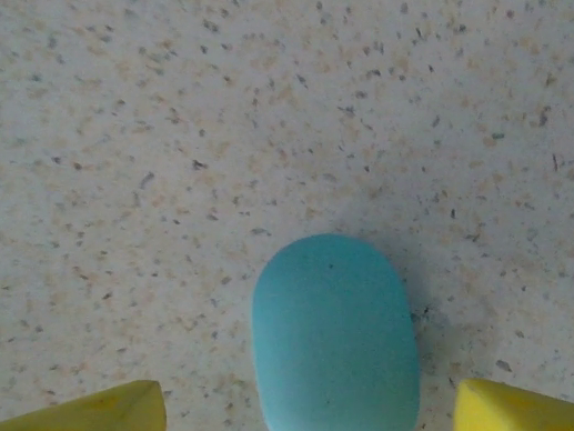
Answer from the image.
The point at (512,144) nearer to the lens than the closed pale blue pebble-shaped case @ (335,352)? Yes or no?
No
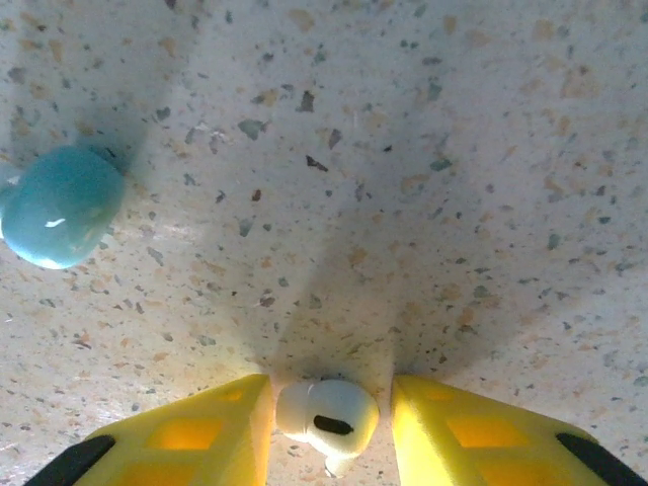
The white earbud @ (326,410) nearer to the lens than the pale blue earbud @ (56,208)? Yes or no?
No
